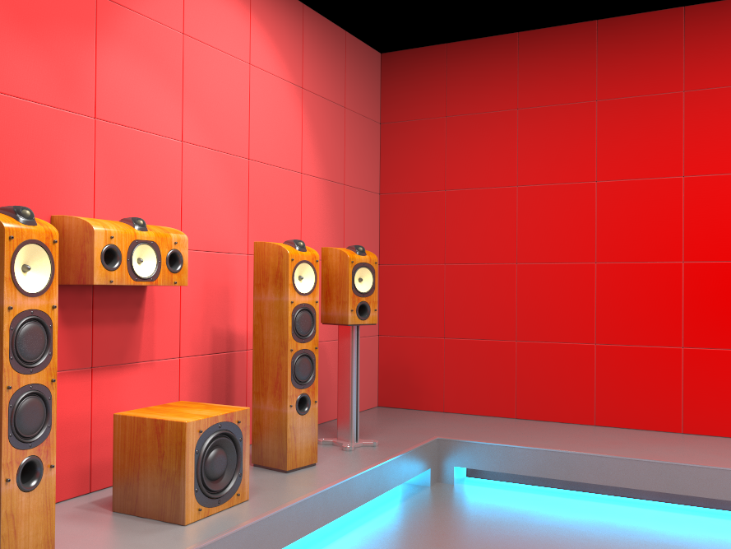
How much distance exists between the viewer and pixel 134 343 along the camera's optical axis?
10.3 ft

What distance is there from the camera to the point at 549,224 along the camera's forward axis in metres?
4.59

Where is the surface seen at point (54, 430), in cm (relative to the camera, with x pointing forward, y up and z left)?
(216, -46, 91)

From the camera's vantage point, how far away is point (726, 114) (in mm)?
4118

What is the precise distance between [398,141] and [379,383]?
5.58 ft

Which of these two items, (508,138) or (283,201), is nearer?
(283,201)

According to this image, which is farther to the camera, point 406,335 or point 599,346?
point 406,335

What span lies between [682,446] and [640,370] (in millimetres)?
582

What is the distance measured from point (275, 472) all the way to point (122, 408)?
0.72 metres

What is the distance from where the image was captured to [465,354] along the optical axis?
15.9ft

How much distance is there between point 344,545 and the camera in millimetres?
3050

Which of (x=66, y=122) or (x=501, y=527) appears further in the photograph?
(x=501, y=527)

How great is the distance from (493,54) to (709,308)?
2096mm

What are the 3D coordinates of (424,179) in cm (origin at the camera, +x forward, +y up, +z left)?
(500, 65, -41)

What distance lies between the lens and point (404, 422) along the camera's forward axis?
4.52 m

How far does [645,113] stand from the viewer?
433 centimetres

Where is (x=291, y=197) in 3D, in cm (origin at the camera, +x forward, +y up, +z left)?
(419, 44, 42)

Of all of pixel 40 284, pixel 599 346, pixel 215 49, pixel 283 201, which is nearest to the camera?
pixel 40 284

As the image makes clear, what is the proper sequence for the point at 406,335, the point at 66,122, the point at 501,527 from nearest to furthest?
1. the point at 66,122
2. the point at 501,527
3. the point at 406,335

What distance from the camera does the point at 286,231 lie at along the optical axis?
13.6 feet

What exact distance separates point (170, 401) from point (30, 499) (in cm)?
126

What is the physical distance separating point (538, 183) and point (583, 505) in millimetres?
2016

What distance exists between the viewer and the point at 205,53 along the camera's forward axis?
3552 millimetres
